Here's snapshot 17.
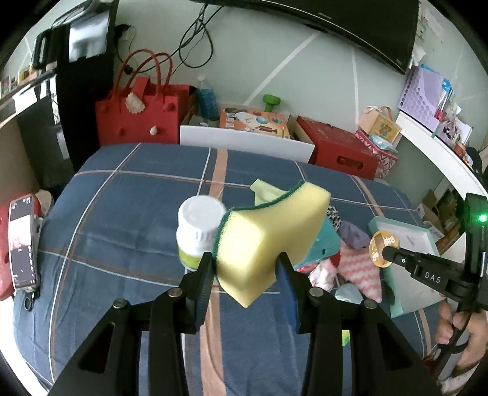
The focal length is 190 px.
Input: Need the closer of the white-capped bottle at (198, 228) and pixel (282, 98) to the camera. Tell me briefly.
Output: Pretty sure it's the white-capped bottle at (198, 228).
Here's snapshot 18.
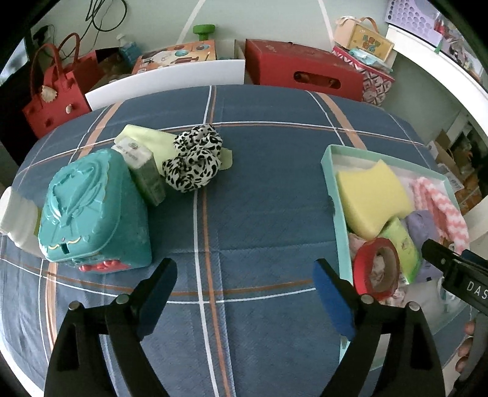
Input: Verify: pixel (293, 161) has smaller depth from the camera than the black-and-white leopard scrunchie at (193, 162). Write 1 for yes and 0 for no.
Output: 0
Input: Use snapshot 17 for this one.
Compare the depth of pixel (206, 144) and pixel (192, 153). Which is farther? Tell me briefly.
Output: It's pixel (206, 144).
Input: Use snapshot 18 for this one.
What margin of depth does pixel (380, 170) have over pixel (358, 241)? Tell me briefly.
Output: 0.034 m farther.
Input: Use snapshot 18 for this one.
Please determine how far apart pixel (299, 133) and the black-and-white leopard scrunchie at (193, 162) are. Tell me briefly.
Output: I get 0.161 m.
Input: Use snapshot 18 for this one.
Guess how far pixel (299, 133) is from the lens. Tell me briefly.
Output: It's about 0.239 m away.
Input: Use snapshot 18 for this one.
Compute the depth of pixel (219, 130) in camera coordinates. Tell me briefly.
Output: It's about 0.232 m away.
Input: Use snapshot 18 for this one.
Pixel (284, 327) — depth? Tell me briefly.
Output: 0.130 m or so.
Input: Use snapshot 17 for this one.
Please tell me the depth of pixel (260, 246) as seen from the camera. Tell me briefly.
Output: 0.093 m, roughly.
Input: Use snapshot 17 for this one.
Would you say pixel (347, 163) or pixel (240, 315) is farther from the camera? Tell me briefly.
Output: It's pixel (347, 163).
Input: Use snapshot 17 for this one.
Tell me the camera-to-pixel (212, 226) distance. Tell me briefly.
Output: Pixel (212, 226) sits about 0.183 m away.
